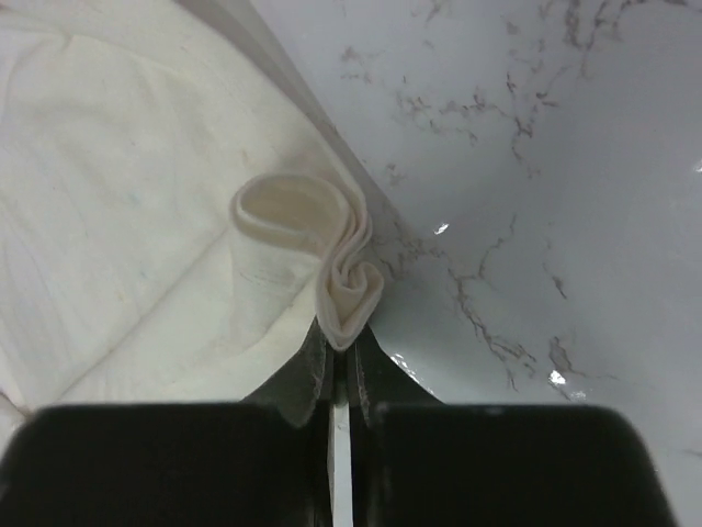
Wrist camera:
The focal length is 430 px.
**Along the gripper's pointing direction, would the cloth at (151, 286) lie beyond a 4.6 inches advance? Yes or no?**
No.

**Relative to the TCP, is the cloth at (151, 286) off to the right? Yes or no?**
No.

